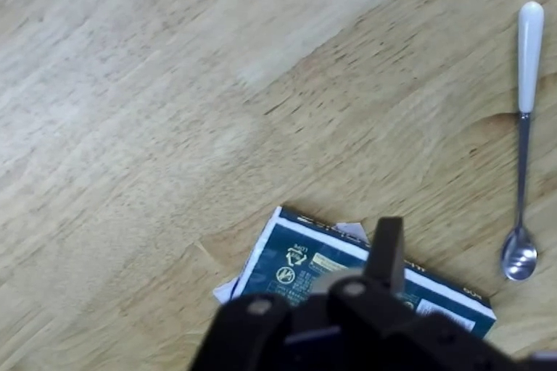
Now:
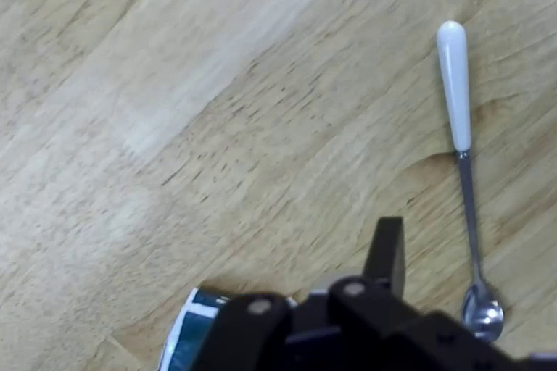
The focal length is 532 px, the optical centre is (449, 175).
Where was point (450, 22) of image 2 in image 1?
[532, 2]
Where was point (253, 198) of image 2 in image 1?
[340, 135]
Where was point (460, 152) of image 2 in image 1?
[523, 114]
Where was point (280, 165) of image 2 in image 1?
[368, 108]
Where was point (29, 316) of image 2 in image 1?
[131, 216]
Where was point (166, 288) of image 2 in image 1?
[253, 204]
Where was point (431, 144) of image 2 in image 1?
[497, 104]
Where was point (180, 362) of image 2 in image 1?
[264, 267]
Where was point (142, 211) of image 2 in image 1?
[244, 135]
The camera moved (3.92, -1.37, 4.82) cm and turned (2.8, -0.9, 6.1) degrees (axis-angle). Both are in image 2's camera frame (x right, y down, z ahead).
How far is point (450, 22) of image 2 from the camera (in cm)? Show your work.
Match in image 1: (532, 2)
Lens distortion: small
Corrected for the turn = (532, 2) rotated by (-2.8, 0.9, -6.1) degrees = (522, 22)
Parallax in x = 522 − 450 = 72 px
Pixels from centre = 522 − 449 = 73 px
Depth = (focal length × move right − pixels from centre × move ahead) / parallax = (532 × 3.92 − 73 × 4.82) / 72 = (2085.44 − 351.86) / 72 = 1733.58 / 72 = 24.1 cm
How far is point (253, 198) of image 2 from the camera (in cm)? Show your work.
Match in image 1: (340, 135)
Lens distortion: small
Corrected for the turn = (340, 135) rotated by (-2.8, 0.9, -6.1) degrees = (347, 172)
Parallax in x = 347 − 253 = 94 px
Pixels from centre = 347 − 449 = -102 px
Depth = (focal length × move right − pixels from centre × move ahead) / parallax = (532 × 3.92 − (-102) × 4.82) / 94 = (2085.44 − (-491.64)) / 94 = 2577.08 / 94 = 27.4 cm
